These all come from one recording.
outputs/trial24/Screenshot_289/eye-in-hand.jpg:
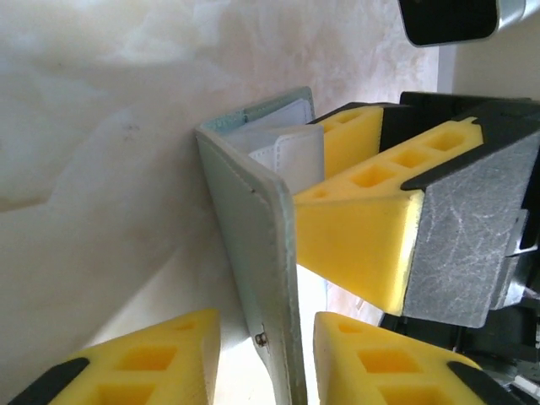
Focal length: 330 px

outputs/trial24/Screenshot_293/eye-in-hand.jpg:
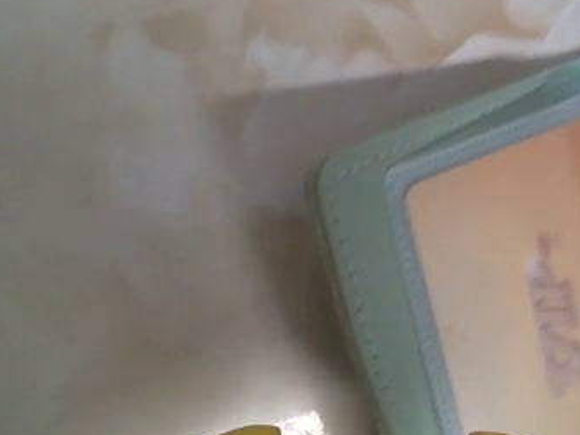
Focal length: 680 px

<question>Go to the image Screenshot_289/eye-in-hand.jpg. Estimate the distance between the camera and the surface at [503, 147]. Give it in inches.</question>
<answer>3</answer>
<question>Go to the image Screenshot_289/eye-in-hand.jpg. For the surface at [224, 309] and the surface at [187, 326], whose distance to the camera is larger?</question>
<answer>surface at [224, 309]</answer>
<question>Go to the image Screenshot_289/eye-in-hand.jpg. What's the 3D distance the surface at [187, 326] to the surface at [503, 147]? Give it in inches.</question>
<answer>3</answer>
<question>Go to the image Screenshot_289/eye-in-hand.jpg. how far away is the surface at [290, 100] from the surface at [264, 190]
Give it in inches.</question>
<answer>4</answer>
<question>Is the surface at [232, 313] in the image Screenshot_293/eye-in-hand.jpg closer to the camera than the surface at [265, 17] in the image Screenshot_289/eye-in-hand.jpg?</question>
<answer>yep</answer>
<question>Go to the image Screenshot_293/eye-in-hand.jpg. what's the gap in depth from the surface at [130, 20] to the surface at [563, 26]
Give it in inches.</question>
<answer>1</answer>
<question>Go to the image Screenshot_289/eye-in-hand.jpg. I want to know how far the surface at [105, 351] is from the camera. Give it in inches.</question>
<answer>3</answer>
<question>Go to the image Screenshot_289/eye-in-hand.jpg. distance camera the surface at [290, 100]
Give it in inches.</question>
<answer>6</answer>
